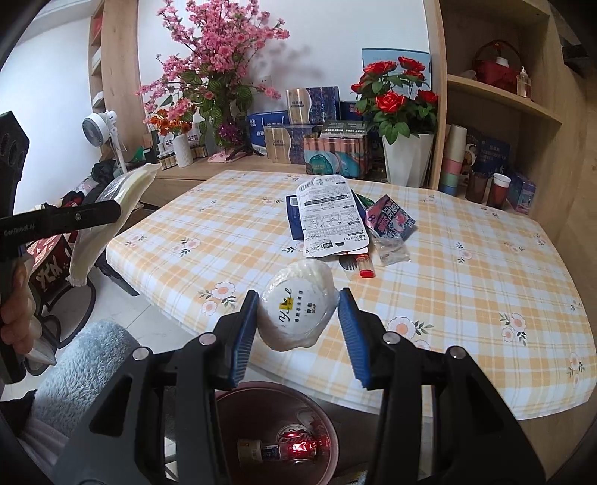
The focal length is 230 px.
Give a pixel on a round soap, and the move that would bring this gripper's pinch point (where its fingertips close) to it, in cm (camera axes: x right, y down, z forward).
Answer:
(297, 310), offset (-0.2, -0.1, -1.9)

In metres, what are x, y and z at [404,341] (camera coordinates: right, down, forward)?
(0.040, 0.039, 0.074)

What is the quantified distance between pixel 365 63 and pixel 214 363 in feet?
3.253

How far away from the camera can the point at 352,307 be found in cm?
10.2

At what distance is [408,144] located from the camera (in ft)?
1.850

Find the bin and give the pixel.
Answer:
(276,444)

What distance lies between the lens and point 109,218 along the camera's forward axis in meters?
0.137

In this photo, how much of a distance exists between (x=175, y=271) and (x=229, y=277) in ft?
0.388

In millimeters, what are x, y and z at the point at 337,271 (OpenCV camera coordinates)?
(61, 51, 362)

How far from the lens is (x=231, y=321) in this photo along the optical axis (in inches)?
3.60

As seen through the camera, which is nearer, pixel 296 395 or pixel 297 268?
pixel 297 268

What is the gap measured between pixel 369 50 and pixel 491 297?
90.0cm

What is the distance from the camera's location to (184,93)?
875mm

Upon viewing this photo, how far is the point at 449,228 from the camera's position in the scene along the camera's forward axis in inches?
17.16

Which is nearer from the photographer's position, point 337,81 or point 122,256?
point 122,256

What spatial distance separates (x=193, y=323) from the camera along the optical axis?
30.5 centimetres

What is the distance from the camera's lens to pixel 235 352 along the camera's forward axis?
74 millimetres

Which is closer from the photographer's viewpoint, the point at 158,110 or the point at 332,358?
the point at 332,358

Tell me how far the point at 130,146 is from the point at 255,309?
2164 mm
